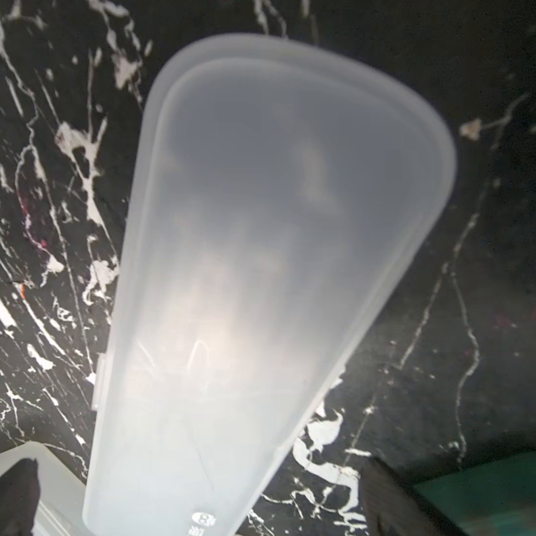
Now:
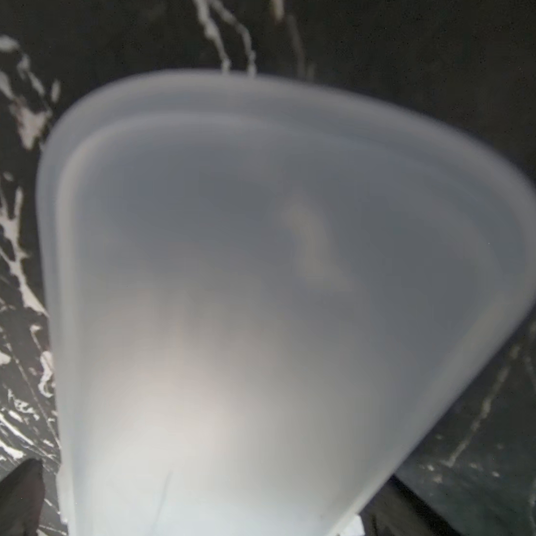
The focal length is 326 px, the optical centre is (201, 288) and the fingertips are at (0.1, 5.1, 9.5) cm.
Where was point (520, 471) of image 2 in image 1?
[449, 373]
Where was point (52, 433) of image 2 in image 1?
[84, 342]
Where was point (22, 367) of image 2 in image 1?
[72, 275]
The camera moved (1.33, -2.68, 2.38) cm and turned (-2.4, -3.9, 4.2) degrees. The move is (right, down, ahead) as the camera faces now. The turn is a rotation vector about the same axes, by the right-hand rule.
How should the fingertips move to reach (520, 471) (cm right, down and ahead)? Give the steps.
Match in image 1: (449, 373)
Lens distortion: small
Without the rotation = (449, 373) rotated by (2.4, 3.9, -4.2) degrees = (489, 343)
Disparity in y = 343 − 471 = -128 px
Pixels from centre = 343 − 288 = 55 px
Depth = (focal length × move down − pixels from centre × move ahead) / disparity = (326 × (-2.68) − 55 × 2.38) / (-128) = (-873.68 − 130.9) / (-128) = -1004.58 / (-128) = 7.8 cm
Right of the camera ≈ 7.7 cm
Down from the camera ≈ 4.1 cm
Offset = (right, down, depth) − fingertips = (7.7, 4.1, 7.8) − (0.1, 5.1, 9.5) = (7.6, -1.0, -1.7) cm
Between the fingers? no
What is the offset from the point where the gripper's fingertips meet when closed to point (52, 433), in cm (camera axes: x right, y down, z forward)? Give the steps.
Match in image 1: (84, 342)
Lens distortion: small
Without the rotation = (84, 342) rotated by (2.4, 3.9, -4.2) degrees = (113, 334)
Disparity in y = 334 − 433 = -99 px
Pixels from centre = 334 − 288 = 46 px
Depth = (focal length × move down − pixels from centre × move ahead) / disparity = (326 × (-2.68) − 46 × 2.38) / (-99) = (-873.68 − 109.48) / (-99) = -983.16 / (-99) = 9.9 cm
Right of the camera ≈ -4.5 cm
Down from the camera ≈ 4.1 cm
Offset = (right, down, depth) − fingertips = (-4.5, 4.1, 9.9) − (0.1, 5.1, 9.5) = (-4.6, -1.0, 0.4) cm
Between the fingers? maybe
